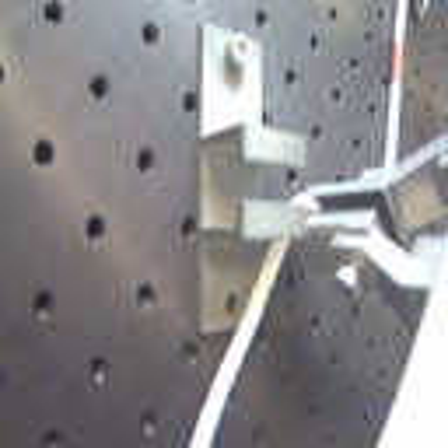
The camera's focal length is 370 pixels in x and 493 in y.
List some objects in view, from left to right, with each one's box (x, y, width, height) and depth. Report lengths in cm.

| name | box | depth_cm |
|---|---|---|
| metal bracket | [200, 24, 104, 308] | 11.7 |
| metal bolt | [228, 35, 24, 35] | 13.1 |

